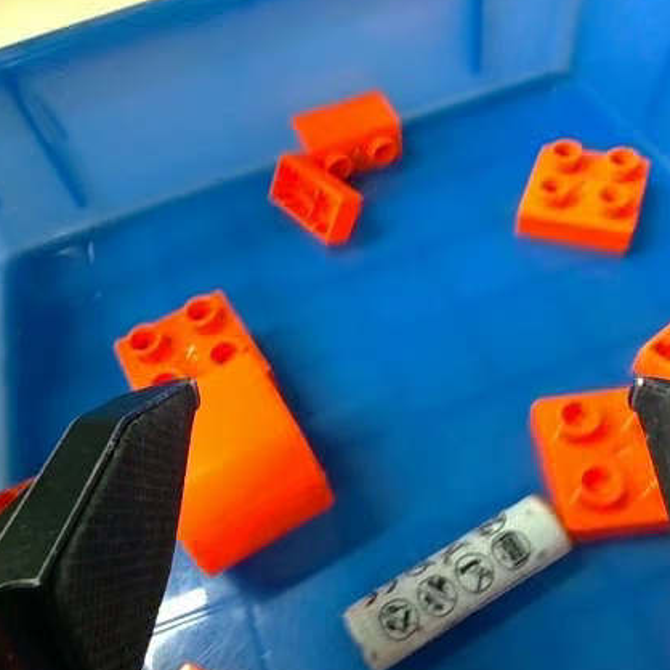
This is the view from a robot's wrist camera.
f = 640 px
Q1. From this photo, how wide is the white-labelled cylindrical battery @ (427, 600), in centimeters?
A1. 1.3

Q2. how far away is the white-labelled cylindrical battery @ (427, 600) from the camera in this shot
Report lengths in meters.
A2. 0.129

